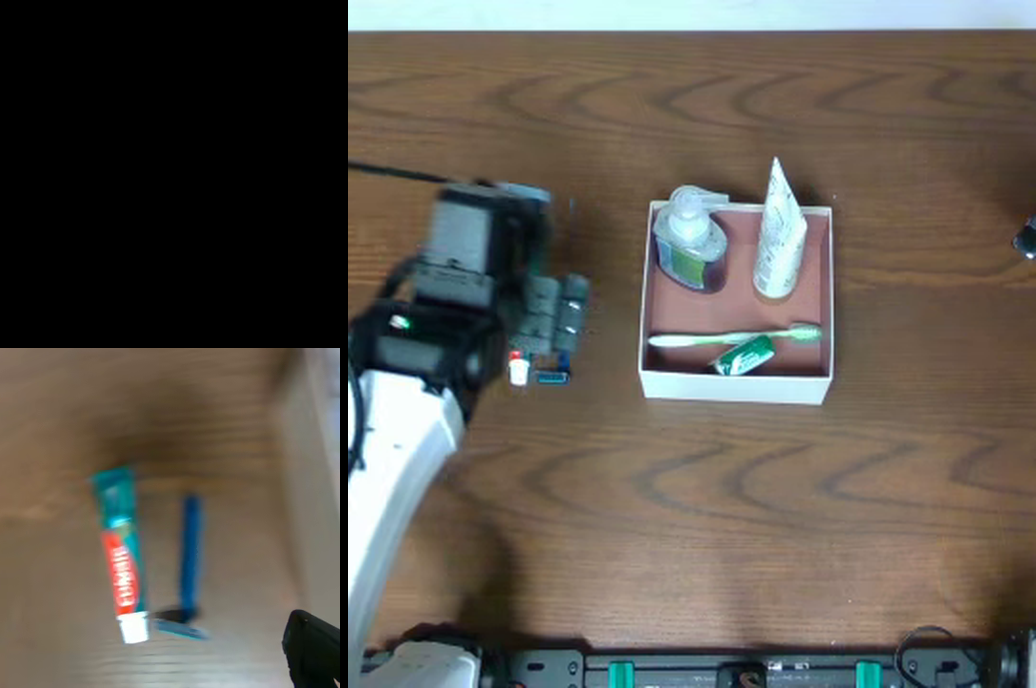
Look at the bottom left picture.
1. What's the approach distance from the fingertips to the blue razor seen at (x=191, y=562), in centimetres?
14.6 cm.
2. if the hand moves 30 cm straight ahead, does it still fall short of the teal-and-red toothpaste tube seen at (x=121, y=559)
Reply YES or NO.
NO.
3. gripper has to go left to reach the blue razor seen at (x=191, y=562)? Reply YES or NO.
NO.
